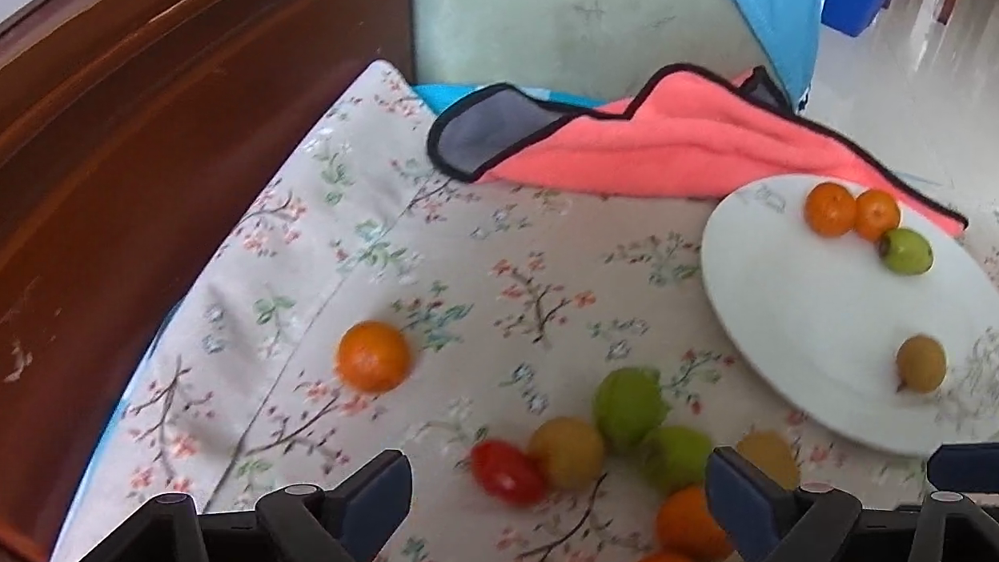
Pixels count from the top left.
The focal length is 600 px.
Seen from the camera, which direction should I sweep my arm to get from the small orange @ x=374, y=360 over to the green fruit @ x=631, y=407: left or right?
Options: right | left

right

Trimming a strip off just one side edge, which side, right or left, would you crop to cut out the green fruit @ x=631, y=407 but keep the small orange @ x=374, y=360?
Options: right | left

right

